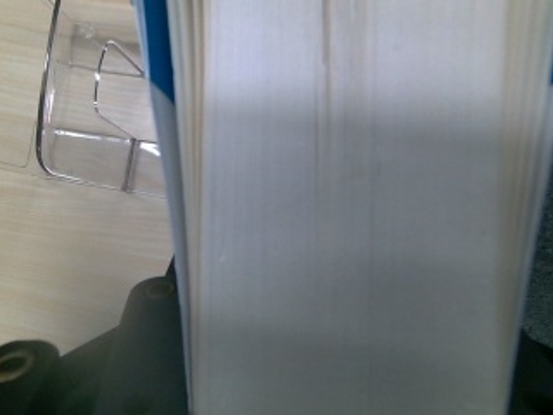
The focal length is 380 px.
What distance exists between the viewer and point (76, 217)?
12.35 inches

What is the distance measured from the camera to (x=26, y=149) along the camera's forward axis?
12.44 inches

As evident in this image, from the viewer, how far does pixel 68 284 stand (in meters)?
0.312

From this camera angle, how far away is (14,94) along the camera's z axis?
0.317m

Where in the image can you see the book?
(355,208)

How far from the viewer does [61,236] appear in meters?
0.313

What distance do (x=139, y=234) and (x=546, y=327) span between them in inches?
40.02

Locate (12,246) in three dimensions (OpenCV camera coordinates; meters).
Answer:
(-0.231, 0.034, 0.314)

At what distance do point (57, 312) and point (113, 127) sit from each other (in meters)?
0.166

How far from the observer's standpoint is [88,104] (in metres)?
0.317

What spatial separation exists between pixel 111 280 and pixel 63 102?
0.530 ft

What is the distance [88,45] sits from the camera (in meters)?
0.319

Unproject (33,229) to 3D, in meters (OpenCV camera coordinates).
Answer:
(-0.212, 0.019, 0.314)

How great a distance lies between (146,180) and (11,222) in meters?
0.127

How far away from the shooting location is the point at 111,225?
0.313m

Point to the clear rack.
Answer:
(90, 130)
